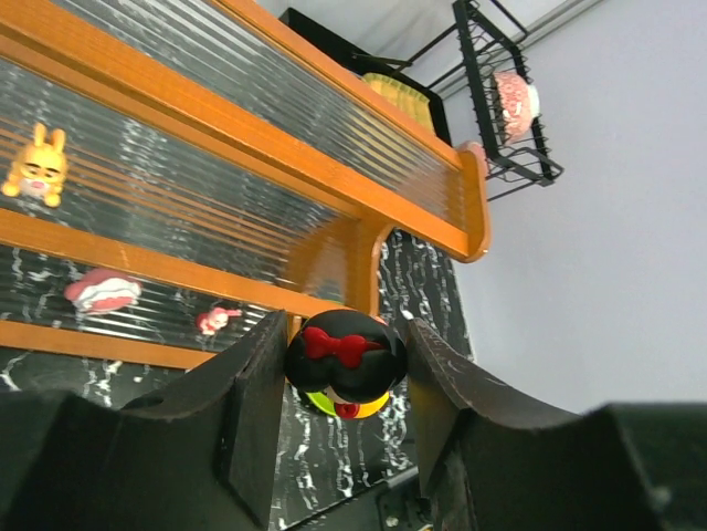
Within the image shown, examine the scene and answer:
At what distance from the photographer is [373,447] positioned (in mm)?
619

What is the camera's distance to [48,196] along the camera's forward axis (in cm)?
27.5

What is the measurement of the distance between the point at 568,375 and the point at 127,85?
2.735ft

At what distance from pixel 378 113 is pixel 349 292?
195 millimetres

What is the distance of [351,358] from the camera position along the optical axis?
0.126 metres

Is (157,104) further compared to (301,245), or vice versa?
(301,245)

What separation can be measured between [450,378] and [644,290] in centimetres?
77.9

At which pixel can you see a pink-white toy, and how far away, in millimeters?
[102, 292], 359 millimeters

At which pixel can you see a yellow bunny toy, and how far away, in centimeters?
[34, 168], 24.6 centimeters

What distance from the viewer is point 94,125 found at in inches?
17.95

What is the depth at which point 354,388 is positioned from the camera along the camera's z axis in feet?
0.415

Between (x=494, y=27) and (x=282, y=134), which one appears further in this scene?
(x=494, y=27)

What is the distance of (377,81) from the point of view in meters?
0.781

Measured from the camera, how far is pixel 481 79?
1.985 ft

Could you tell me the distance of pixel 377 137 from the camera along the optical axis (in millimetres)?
322

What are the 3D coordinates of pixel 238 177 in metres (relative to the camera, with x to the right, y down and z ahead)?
(-0.155, -0.122, 0.570)

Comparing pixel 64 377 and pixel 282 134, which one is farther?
pixel 64 377

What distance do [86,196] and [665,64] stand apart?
0.857 m

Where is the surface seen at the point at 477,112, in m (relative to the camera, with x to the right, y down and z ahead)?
(0.173, -0.221, 0.603)

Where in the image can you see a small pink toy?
(215, 320)
